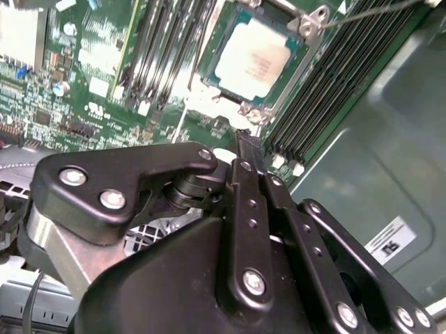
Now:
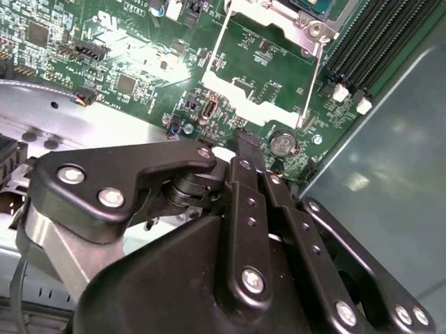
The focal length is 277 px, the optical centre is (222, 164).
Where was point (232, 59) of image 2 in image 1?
[193, 134]
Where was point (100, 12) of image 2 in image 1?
[89, 103]
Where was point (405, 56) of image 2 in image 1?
[329, 132]
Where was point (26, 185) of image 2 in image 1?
hidden
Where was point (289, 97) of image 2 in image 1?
hidden
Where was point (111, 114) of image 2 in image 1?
hidden
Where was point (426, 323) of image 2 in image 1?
on the gripper
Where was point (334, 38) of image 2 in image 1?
[271, 121]
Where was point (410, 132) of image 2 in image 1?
[327, 196]
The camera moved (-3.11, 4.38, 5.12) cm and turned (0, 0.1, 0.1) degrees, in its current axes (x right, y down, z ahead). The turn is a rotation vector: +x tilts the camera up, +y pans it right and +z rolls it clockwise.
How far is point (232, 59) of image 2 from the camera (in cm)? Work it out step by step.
In image 1: (193, 134)
Lens distortion: small
Without the rotation = (193, 134) rotated by (0, -0.1, -0.1) degrees = (192, 134)
Disparity in y = 134 − 59 = 75 px
Pixels from centre = 134 − 164 = -30 px
Depth = (focal length × move down − pixels from centre × move ahead) ÷ disparity = (277 × 4.38 − (-30) × 5.12) ÷ 75 = (1213.26 − (-153.6)) ÷ 75 = 1366.86 ÷ 75 = 18.2 cm
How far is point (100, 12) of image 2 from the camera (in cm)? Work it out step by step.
In image 1: (89, 103)
Lens distortion: small
Without the rotation = (89, 103) rotated by (0, -0.1, -0.1) degrees = (88, 103)
Disparity in y = 103 − 12 = 91 px
Pixels from centre = 103 − 164 = -61 px
Depth = (focal length × move down − pixels from centre × move ahead) ÷ disparity = (277 × 4.38 − (-61) × 5.12) ÷ 91 = (1213.26 − (-312.32)) ÷ 91 = 1525.58 ÷ 91 = 16.8 cm
